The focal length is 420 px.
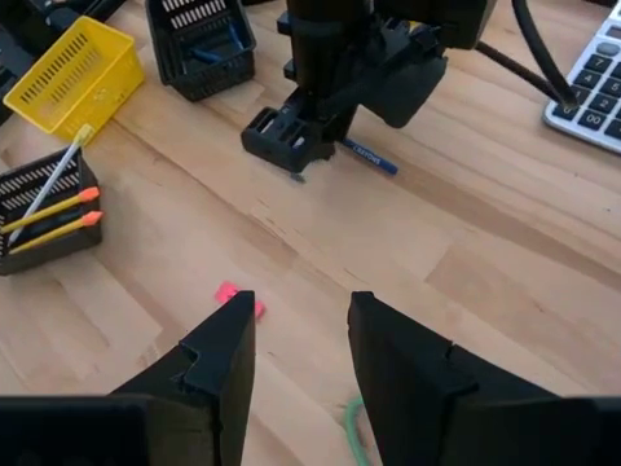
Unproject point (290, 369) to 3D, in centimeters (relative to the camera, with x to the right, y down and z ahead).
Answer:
(-1.8, 11.8, 36.3)

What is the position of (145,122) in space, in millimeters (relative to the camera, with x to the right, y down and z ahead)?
(-205, -137, 503)

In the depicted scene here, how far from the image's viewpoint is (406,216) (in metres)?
0.40

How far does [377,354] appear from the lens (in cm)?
8.8

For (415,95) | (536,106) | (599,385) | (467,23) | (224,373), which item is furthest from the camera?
(536,106)

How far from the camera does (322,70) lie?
0.30 m

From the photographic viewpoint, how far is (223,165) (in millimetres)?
459

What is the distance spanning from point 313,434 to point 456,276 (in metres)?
0.18

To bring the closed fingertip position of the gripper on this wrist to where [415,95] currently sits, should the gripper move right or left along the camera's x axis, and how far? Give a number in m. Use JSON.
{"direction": "right", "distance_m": 0.074}

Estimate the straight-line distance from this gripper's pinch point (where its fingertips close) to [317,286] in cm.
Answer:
28.0

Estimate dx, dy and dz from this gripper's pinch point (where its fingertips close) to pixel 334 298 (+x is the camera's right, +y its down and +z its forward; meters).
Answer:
(0.021, 0.039, 0.272)

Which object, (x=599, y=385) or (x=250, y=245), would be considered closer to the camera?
(x=599, y=385)

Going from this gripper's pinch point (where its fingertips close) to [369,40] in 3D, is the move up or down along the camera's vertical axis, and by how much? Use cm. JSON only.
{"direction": "up", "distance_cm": 15.2}

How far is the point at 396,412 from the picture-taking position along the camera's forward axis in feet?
0.26

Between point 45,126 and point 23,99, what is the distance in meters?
0.06

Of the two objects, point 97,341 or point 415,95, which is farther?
point 97,341

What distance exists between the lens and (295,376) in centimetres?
36.1

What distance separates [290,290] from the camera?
1.282ft

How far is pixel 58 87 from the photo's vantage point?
1.733 feet

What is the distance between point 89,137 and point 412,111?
1.298 feet

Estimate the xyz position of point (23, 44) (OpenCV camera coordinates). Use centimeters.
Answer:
(-39.7, -26.2, 54.3)

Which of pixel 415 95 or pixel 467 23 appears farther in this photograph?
pixel 415 95

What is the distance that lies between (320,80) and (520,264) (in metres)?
0.22

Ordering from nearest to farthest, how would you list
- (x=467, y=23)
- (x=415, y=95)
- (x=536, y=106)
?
(x=467, y=23) < (x=415, y=95) < (x=536, y=106)

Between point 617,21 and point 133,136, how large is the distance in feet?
1.66

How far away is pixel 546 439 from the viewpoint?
4.6cm

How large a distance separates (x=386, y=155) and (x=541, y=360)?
0.22 meters
